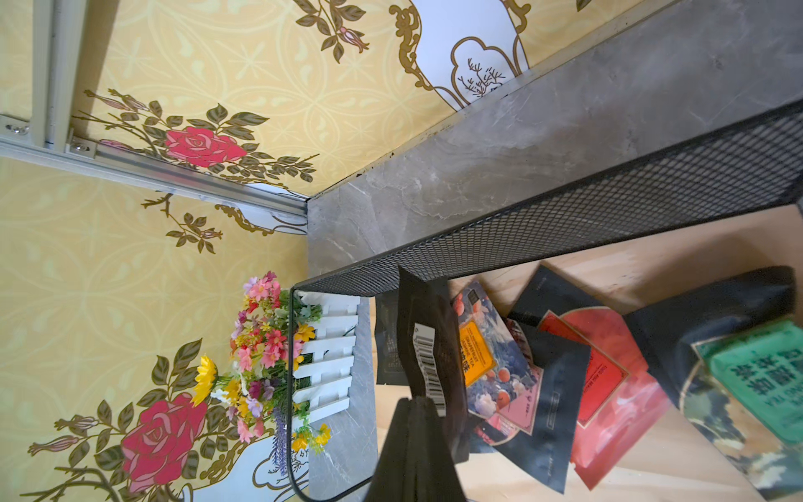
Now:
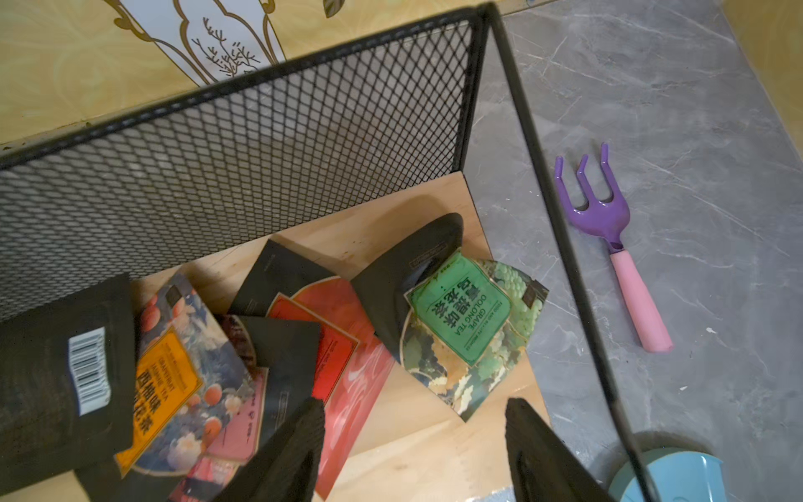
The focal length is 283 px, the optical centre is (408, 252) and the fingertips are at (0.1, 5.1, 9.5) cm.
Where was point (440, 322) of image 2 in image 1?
[742, 384]
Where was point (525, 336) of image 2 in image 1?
out of view
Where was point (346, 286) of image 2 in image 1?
[617, 319]
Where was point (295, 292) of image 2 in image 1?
[563, 312]
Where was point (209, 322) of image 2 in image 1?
[498, 321]
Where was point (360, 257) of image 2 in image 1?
[630, 291]
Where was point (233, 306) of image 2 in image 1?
[512, 313]
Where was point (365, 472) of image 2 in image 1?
[623, 485]
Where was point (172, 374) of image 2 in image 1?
[475, 351]
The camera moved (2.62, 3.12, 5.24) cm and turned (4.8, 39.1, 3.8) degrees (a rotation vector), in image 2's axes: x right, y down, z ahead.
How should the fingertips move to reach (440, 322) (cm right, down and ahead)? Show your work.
Match in image 1: (742, 384)
Lens distortion: small
Corrected for the turn = (742, 384) rotated by (-4.8, -39.1, -3.8) degrees = (470, 351)
Parallax in x = 470 − 440 = 30 px
Pixels from centre = 470 − 408 = 62 px
Depth = (focal length × move right − pixels from centre × move ahead) / parallax = (283 × 2.62 − 62 × 5.24) / 30 = (741.46 − 324.88) / 30 = 416.58 / 30 = 13.9 cm
Right of the camera ≈ 1.5 cm
Down from the camera ≈ 3.2 cm
Offset = (right, down, depth) − fingertips = (1.5, 3.2, 13.9) − (0.1, 5.1, 9.5) = (1.4, -1.9, 4.4) cm
If I closed now, would that point be between the fingertips? no
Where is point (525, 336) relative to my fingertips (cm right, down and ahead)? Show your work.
Match in image 1: out of view, so can't triangulate
Depth by eye ≈ 14.5 cm
Right of the camera ≈ 6.0 cm
Down from the camera ≈ 4.0 cm
Offset = (right, down, depth) − fingertips = (6.0, 4.0, 14.5) − (0.1, 5.1, 9.5) = (5.9, -1.1, 5.0) cm
If I closed now, would that point be between the fingertips? no
